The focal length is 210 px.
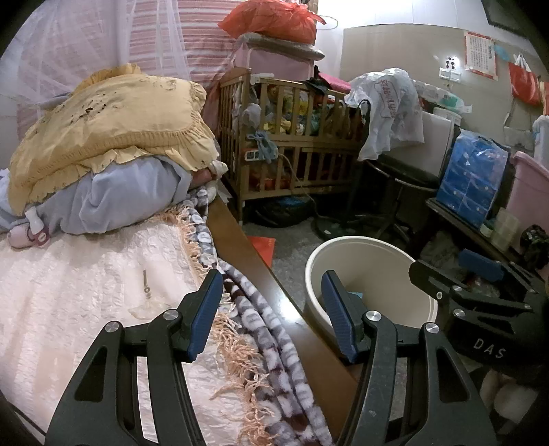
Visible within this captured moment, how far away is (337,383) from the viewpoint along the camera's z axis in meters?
0.181

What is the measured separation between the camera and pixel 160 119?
372 millimetres

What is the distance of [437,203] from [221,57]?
1.641m

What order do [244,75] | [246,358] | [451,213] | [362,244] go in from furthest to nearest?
[244,75] > [451,213] > [362,244] > [246,358]

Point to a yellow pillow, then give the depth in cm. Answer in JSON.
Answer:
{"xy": [113, 137], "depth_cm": 32.2}

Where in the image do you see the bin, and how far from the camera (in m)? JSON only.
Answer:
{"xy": [377, 247], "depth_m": 0.427}

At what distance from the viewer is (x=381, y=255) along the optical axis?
428 millimetres

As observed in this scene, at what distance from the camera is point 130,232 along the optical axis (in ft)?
1.210

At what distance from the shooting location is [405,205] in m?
1.204

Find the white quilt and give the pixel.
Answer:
[69,292]

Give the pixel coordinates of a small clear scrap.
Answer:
(148, 307)

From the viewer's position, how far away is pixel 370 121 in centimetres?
82.1

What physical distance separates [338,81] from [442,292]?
1.561 m

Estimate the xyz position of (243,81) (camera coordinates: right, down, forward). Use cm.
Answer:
(-12.6, -63.6, 78.6)

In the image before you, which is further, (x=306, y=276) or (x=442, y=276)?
(x=306, y=276)

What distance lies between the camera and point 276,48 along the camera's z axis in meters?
0.901

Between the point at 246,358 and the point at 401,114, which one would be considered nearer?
the point at 246,358

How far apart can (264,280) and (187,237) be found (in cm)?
15.9

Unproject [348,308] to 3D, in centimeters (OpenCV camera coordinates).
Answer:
(3.3, 3.7, 8.3)

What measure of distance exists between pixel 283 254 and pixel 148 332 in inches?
40.12

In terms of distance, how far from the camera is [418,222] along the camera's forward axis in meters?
1.163
